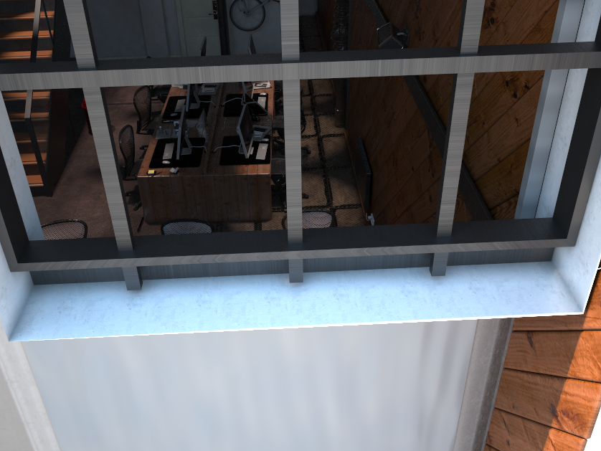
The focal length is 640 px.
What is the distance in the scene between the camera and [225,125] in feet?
31.0

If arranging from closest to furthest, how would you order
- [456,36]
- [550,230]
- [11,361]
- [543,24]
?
[550,230]
[543,24]
[11,361]
[456,36]

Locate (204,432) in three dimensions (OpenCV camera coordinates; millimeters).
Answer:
(-578, 1250, 3871)

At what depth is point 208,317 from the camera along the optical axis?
265 centimetres

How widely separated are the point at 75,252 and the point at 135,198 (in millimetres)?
6760

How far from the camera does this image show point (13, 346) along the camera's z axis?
337 centimetres

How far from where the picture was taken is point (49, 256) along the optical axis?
2.60 metres

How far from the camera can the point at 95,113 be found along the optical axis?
226cm

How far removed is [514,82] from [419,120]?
218 cm

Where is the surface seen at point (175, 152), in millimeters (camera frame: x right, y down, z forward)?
(-1739, -1016, 8788)

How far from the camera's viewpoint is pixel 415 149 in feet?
18.5

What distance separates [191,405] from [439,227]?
193 centimetres

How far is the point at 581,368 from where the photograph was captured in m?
2.71

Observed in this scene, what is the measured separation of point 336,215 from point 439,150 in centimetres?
421

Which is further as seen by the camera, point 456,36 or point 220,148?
point 220,148

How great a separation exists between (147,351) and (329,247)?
1388 millimetres

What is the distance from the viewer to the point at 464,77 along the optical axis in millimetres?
2262

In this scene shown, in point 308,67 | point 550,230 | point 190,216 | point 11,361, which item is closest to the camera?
point 308,67

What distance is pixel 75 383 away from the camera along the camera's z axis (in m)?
3.57

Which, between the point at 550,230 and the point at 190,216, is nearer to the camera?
the point at 550,230

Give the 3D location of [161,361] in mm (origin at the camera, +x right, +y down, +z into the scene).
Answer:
(-760, 741, 3496)

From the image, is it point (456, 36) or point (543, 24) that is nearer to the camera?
point (543, 24)

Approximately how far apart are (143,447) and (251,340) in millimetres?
1123
